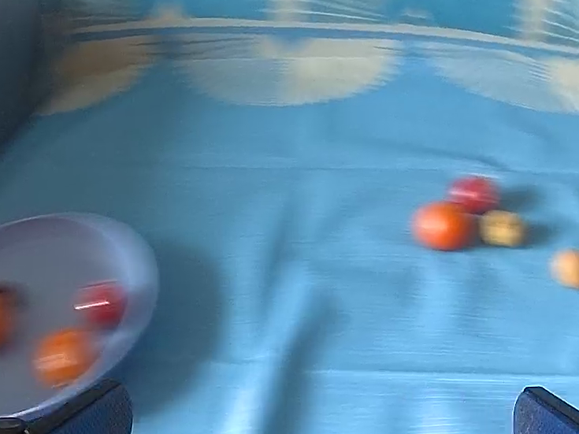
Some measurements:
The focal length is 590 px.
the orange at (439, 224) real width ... 5 cm
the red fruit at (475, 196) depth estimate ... 45 cm
